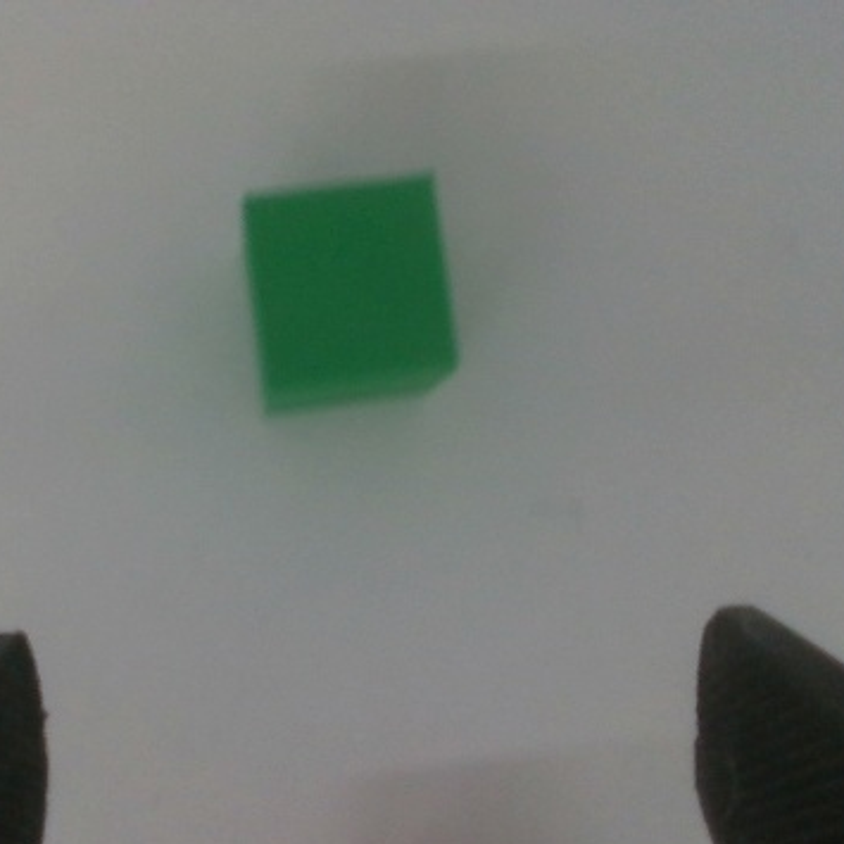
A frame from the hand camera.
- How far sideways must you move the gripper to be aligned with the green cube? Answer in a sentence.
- The arm's lateral step to align the jaws with the green cube is 0.5 centimeters left.
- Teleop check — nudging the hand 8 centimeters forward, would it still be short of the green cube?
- Yep
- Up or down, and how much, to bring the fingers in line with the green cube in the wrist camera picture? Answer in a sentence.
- In the eye-in-hand camera, the up/down gap between the gripper's aim and the green cube is 1.7 centimeters up.
